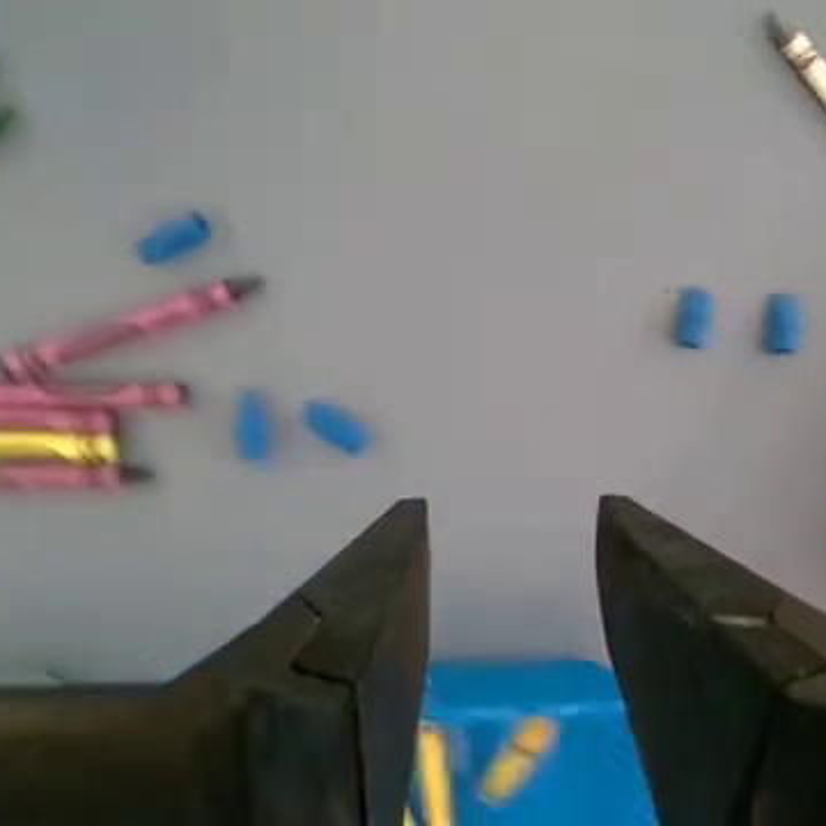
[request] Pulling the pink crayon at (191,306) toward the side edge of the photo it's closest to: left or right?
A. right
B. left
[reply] B. left
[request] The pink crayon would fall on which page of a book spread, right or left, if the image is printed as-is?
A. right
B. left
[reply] B. left
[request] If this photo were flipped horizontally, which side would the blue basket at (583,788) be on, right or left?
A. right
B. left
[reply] B. left
